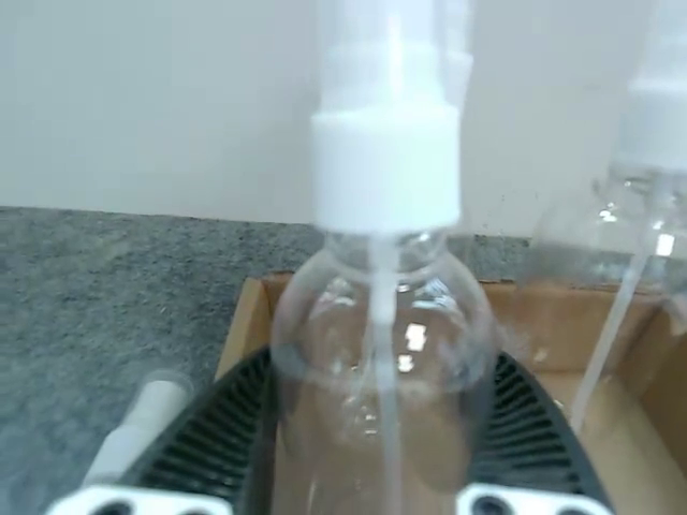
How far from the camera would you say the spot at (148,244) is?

0.248 metres

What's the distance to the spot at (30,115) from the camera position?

0.244 metres

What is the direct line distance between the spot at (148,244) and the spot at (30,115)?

0.087 metres

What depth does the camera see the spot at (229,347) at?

0.145 metres

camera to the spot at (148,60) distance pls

0.226 metres

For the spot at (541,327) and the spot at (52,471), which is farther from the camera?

the spot at (541,327)

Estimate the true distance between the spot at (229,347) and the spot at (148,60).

0.155 metres

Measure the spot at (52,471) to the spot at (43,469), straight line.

0.003 metres

